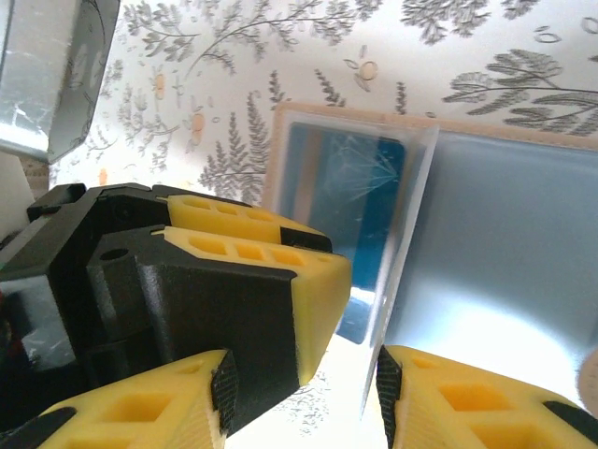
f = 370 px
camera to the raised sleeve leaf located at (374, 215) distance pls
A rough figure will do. 15 centimeters
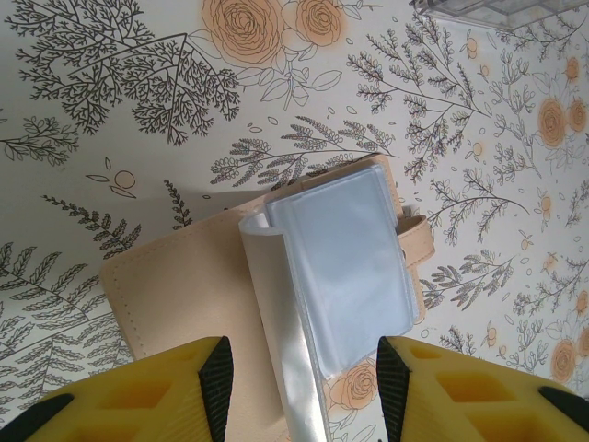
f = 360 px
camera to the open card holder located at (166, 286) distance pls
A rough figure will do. 13 centimeters
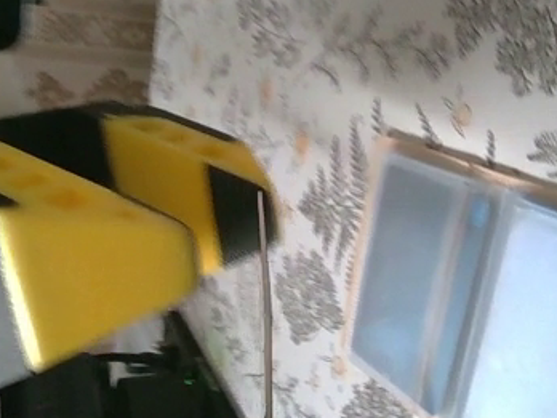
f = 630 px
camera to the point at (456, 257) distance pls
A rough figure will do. 22 centimeters
